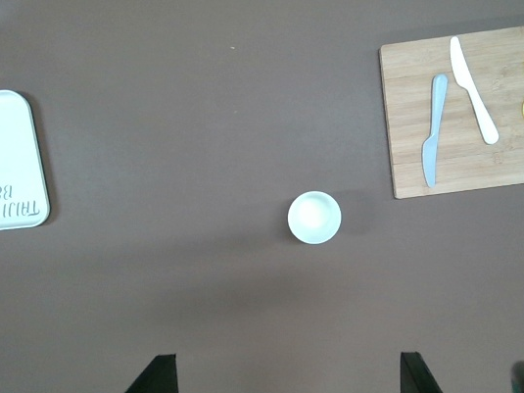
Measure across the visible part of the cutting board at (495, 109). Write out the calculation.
True size ≈ 24.0 cm
Edge pixels: (485, 31), (505, 184)
Size in pixels = √((505 − 485)² + (184 − 31)²) = 154 px
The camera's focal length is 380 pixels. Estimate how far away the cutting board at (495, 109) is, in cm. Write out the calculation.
Distance = focal length × true size / size in pixels = 380 × 24.0 / 154 = 59.2 cm
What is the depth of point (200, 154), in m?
0.617
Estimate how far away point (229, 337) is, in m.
0.655
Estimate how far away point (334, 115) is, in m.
0.609
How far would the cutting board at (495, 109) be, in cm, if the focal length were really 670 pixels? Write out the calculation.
Distance = focal length × true size / size in pixels = 670 × 24.0 / 154 = 104.4 cm
